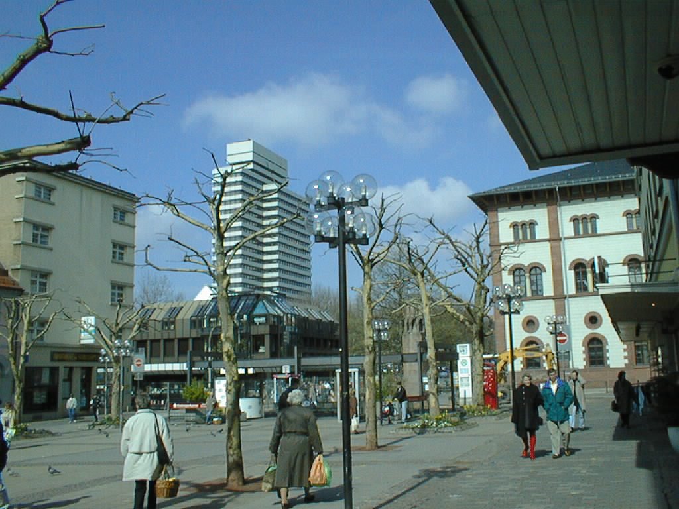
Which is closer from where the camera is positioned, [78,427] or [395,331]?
[78,427]

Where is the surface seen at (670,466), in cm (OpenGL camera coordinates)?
(599, -385, -1333)

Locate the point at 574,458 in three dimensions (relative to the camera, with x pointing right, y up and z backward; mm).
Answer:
(4944, -4302, -15477)

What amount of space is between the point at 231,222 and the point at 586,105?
7.91 meters

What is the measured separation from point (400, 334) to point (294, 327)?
13082 millimetres

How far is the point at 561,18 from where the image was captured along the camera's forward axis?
18.9 feet

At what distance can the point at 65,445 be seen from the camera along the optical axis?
2708cm

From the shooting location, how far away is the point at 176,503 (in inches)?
468

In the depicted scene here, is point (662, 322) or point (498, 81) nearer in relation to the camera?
point (498, 81)

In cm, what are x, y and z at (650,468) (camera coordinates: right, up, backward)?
(562, -387, -1329)

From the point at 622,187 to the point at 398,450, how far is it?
52.9 meters

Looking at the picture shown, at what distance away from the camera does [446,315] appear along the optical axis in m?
70.4

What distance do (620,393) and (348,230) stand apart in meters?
14.0

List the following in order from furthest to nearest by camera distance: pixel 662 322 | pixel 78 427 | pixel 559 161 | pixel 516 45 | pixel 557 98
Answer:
1. pixel 78 427
2. pixel 662 322
3. pixel 559 161
4. pixel 557 98
5. pixel 516 45

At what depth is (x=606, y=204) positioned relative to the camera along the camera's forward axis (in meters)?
66.4

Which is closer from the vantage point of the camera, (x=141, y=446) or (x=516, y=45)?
(x=516, y=45)

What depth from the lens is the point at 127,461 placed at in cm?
959

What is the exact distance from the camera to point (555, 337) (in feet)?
124

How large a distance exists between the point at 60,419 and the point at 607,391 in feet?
134

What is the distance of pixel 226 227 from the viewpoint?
14.0 m

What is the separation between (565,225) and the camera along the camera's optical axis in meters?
67.3

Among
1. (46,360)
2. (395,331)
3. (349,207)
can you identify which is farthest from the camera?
(395,331)

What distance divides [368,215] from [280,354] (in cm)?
6295
